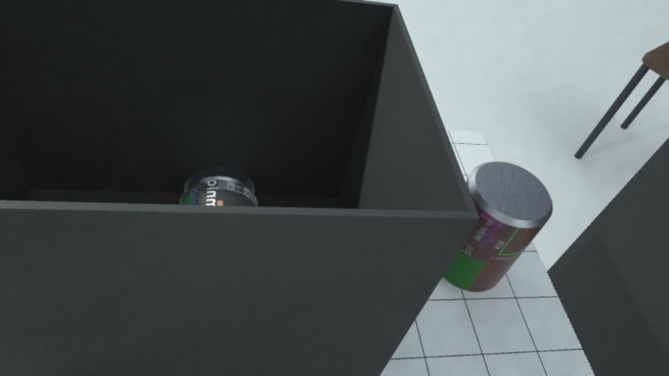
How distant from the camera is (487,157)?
0.619 meters

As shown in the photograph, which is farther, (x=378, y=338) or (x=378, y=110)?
(x=378, y=110)

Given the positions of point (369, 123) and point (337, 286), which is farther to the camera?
point (369, 123)

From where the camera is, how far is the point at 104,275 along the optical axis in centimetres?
24.2

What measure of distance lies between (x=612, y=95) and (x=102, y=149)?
2447 mm

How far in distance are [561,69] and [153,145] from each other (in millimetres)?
2384

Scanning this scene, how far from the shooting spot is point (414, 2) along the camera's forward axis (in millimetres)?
2595

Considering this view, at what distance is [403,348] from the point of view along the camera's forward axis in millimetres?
430

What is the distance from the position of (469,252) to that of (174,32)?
0.980ft

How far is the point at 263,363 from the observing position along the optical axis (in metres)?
0.342

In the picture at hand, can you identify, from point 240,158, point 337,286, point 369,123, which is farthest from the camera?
point 240,158

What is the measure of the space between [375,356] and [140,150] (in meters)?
0.267

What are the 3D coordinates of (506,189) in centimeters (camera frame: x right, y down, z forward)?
(14.4, 0.2, 42.2)

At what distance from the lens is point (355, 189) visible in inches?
18.15

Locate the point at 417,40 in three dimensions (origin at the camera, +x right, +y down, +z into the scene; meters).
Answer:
(0.388, -0.687, 2.346)

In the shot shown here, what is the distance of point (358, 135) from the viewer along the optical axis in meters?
0.457

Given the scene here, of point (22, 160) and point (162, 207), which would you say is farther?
point (22, 160)

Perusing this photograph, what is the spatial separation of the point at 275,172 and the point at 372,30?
172 mm

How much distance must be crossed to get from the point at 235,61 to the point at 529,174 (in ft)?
0.875

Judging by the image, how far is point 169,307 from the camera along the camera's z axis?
0.271 metres

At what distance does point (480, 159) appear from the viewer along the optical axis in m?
0.614

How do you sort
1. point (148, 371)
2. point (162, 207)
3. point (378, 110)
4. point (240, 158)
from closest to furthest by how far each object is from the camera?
1. point (162, 207)
2. point (148, 371)
3. point (378, 110)
4. point (240, 158)

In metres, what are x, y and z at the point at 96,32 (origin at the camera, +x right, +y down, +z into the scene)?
(-0.168, -0.110, 0.357)
